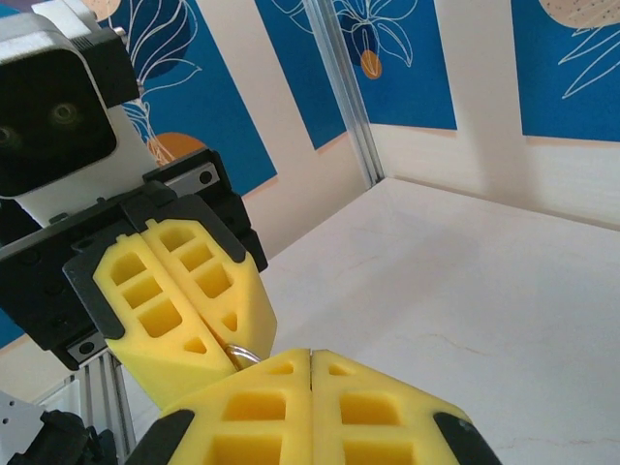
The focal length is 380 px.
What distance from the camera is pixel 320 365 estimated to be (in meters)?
0.081

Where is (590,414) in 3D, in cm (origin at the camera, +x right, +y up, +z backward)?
(27.6, -17.7, -36.8)

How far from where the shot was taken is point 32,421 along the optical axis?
0.416 metres

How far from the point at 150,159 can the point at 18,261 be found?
60 mm

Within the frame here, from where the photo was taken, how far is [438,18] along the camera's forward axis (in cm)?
59.6

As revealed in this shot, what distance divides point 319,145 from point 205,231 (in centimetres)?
77.6

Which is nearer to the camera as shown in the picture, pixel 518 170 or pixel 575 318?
pixel 575 318

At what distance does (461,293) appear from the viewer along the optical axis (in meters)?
0.550

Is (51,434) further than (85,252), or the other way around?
(51,434)

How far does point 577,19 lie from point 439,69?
222mm

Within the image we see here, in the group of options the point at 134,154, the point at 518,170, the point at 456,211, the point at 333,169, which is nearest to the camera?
the point at 134,154

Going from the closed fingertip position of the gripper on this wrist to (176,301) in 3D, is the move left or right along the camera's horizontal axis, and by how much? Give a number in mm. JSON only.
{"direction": "left", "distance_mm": 41}

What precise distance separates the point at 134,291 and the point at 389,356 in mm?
447

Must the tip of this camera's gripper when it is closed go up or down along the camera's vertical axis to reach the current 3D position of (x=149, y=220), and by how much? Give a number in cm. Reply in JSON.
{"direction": "up", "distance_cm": 3.8}

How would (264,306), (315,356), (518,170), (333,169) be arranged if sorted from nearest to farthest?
1. (315,356)
2. (264,306)
3. (518,170)
4. (333,169)

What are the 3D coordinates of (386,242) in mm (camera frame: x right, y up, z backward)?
(146, -19, -715)

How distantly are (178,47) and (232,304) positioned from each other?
0.695 metres

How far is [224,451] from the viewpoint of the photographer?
0.196 feet

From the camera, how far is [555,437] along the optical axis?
36.3cm

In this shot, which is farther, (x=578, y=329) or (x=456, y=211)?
(x=456, y=211)

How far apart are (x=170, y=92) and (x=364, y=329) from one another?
536 mm

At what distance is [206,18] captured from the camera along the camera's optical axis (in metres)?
0.689

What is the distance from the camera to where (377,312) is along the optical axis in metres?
0.581

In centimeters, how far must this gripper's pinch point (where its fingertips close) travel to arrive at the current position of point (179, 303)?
4.7

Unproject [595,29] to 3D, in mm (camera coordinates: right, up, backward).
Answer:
(336, 238, -442)

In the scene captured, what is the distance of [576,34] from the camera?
0.459 metres

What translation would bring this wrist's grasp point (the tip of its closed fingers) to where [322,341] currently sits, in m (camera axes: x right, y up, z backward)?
(0.020, -0.131, -0.480)
